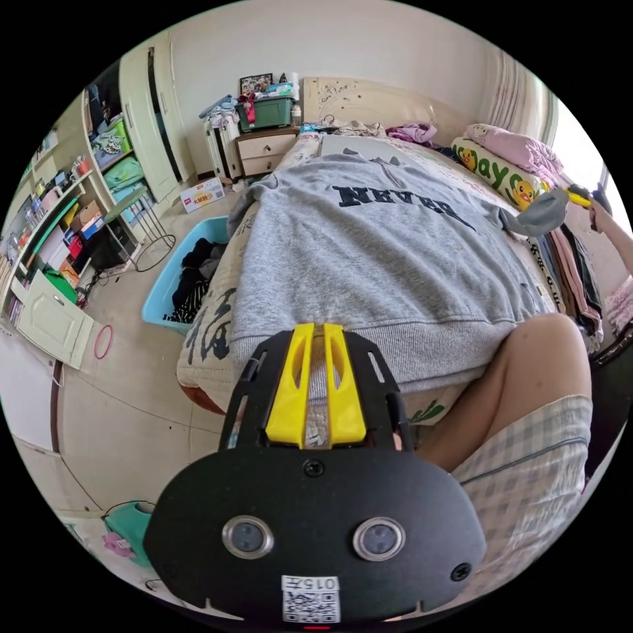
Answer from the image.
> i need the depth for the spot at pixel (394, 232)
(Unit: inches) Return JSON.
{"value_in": 10.5}
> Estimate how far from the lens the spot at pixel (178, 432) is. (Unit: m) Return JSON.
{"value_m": 0.539}
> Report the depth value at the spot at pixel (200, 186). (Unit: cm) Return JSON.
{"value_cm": 116.1}
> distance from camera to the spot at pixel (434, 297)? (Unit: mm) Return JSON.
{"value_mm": 200}
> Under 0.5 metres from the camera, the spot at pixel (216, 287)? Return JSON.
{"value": true}
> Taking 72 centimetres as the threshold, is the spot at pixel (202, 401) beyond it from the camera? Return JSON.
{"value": false}
